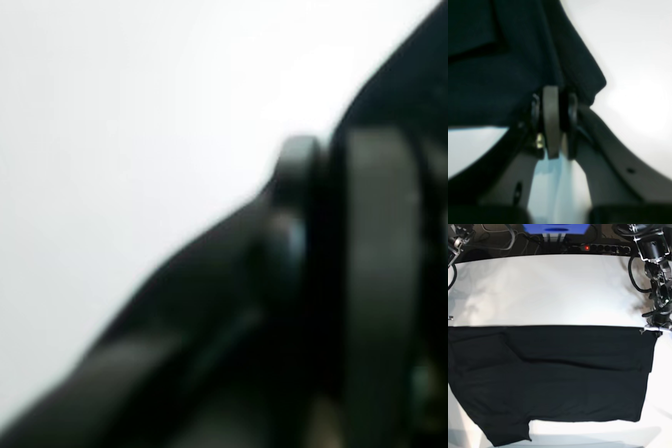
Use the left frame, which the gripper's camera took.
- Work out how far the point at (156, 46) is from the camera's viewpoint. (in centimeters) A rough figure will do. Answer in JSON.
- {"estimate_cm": 13}
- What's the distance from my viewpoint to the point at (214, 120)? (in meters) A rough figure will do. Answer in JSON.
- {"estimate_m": 0.12}
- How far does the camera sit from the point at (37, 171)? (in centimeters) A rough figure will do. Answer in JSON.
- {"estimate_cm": 12}
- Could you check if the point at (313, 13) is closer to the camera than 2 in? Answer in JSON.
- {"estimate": false}
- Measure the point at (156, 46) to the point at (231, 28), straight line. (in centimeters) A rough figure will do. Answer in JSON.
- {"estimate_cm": 1}
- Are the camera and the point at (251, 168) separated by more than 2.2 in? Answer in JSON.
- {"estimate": true}
